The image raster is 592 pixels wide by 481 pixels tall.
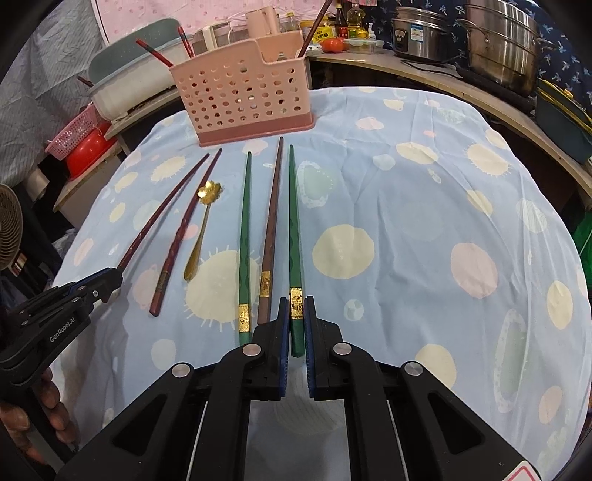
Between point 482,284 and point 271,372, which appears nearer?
point 271,372

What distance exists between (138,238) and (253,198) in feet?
0.44

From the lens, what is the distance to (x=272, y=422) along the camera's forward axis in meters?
0.10

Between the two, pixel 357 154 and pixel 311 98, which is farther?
pixel 311 98

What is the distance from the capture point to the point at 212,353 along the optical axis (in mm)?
134

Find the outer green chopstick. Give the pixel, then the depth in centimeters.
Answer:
(294, 222), 18.6 centimeters

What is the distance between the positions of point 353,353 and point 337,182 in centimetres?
17.3

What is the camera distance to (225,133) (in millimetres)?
298

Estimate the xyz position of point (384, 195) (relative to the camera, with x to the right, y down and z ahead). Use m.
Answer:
(0.078, -0.048, 0.193)

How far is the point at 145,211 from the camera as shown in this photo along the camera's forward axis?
242 mm

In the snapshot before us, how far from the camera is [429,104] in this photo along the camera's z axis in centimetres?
28.9

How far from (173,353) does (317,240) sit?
5.45 inches

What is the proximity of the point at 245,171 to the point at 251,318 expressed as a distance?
0.17 meters

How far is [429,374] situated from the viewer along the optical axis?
0.06 m

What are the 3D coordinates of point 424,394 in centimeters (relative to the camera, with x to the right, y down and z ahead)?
(3.8, 4.3, 5.0)

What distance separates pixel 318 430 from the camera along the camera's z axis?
0.10 m

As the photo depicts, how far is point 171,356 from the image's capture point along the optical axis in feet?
0.44

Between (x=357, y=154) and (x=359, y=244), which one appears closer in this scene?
(x=359, y=244)
